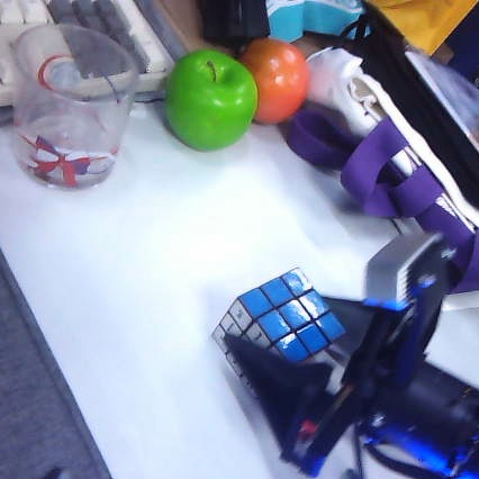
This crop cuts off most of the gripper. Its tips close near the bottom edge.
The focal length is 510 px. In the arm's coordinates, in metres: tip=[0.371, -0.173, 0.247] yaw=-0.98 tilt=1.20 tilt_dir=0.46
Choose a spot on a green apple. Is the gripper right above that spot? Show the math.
Green apple: at (210, 100)
Spot straight below the gripper: below the image
Offset right in the image ~ 0.019 m
Offset up in the image ~ 0.341 m
Image right, in the arm's axes = (cos(yaw), sin(yaw)) = (cos(-0.98), sin(-0.98)) = (0.557, -0.830)
Image up, in the arm's axes = (-sin(yaw), cos(yaw)) = (0.830, 0.557)
Move = offset right * image right + offset up * image up = 0.019 * (0.557, -0.830) + 0.341 * (0.830, 0.557) = (0.294, 0.174) m
New position = tip + move = (0.371, -0.173) + (0.294, 0.174) = (0.665, 0.001) m
Length of the move = sqrt(0.294**2 + 0.174**2) = 0.342 m
Lined up (within 0.02 m)? 0.342 >= 0.02, so no
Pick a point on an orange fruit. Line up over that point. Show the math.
Orange fruit: at (276, 79)
Spot straight below the gripper: below the image
Offset right in the image ~ 0.077 m
Offset up in the image ~ 0.402 m
Image right, in the arm's axes = (cos(yaw), sin(yaw)) = (cos(-0.98), sin(-0.98)) = (0.557, -0.830)
Image up, in the arm's axes = (-sin(yaw), cos(yaw)) = (0.830, 0.557)
Move = offset right * image right + offset up * image up = 0.077 * (0.557, -0.830) + 0.402 * (0.830, 0.557) = (0.377, 0.160) m
New position = tip + move = (0.371, -0.173) + (0.377, 0.160) = (0.748, -0.013) m
Length of the move = sqrt(0.377**2 + 0.160**2) = 0.410 m
Lined up before the move (within 0.02 m)? 0.410 >= 0.02, so no
